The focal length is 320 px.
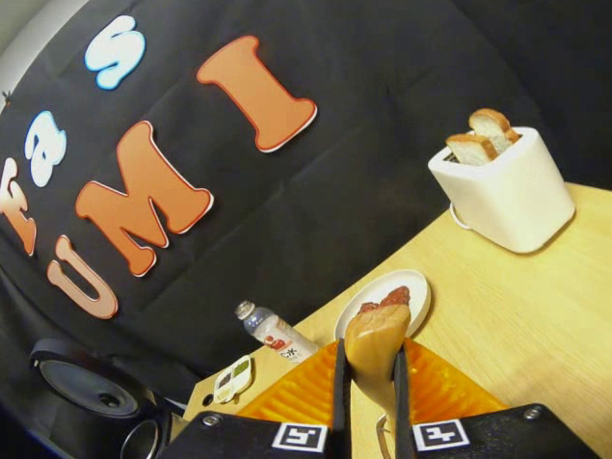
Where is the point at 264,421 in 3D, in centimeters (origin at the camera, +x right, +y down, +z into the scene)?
(-1.5, 6.1, 7.1)

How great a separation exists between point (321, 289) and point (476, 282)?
0.44m

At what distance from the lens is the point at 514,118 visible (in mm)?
596

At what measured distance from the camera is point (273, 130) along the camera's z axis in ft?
2.14

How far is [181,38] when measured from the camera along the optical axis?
1.908 feet

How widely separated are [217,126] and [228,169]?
0.375 ft

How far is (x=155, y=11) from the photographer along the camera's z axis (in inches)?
21.77

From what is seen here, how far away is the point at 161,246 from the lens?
29.22 inches

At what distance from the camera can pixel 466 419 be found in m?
0.06

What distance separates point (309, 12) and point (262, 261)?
0.69 metres

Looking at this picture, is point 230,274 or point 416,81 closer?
point 416,81

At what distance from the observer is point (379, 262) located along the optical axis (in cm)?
74.3

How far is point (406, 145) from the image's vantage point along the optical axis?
64.6 cm

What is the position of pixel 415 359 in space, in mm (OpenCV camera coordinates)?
(43, 63, 113)

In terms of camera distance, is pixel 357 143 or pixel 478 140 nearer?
pixel 478 140

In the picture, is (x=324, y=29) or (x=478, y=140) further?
(x=324, y=29)

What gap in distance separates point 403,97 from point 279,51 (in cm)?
31.2

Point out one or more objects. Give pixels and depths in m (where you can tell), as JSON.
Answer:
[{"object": "rice cooker", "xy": [105, 401]}, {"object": "wooden spoon", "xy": [375, 330], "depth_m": 0.117}, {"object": "white toaster", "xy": [508, 187], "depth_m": 0.294}, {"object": "wire chopstick holder", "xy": [381, 436]}, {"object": "small bottle", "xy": [277, 332], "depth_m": 0.510}]
